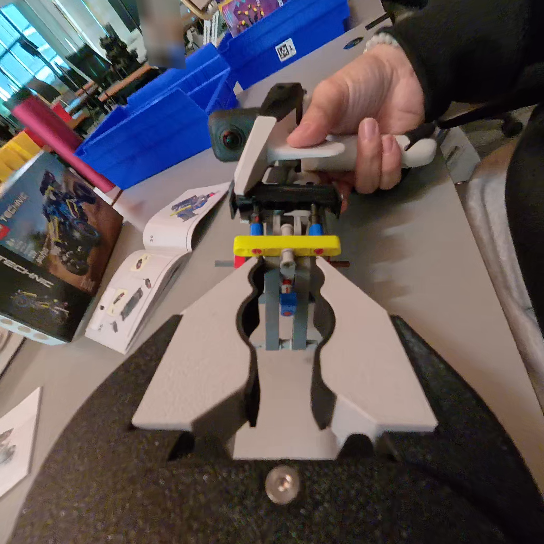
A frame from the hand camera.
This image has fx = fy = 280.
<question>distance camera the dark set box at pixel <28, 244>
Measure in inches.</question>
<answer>14.1 in</answer>
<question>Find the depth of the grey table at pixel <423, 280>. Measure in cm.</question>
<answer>18.8 cm</answer>
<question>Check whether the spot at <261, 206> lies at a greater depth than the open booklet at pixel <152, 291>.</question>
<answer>No</answer>
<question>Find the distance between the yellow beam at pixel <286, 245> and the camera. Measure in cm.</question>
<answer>14.6 cm</answer>
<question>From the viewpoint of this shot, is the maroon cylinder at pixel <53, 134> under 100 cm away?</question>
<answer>Yes</answer>
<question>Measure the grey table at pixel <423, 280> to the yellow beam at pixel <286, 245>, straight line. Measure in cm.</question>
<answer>10.7 cm</answer>
